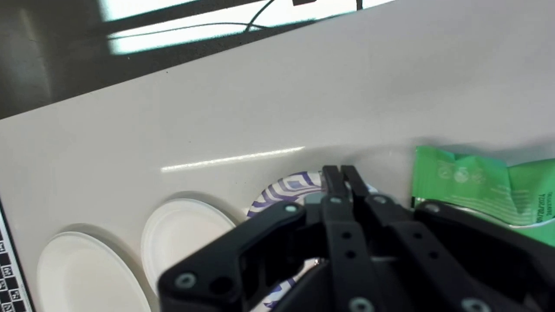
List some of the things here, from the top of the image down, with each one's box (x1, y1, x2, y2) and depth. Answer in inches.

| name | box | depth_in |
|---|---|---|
| green snack bag | [412, 146, 555, 246] | 7.9 |
| purple patterned plate | [247, 172, 378, 309] | 9.7 |
| white bowl | [141, 198, 235, 294] | 14.0 |
| white bowl | [37, 232, 151, 312] | 17.5 |

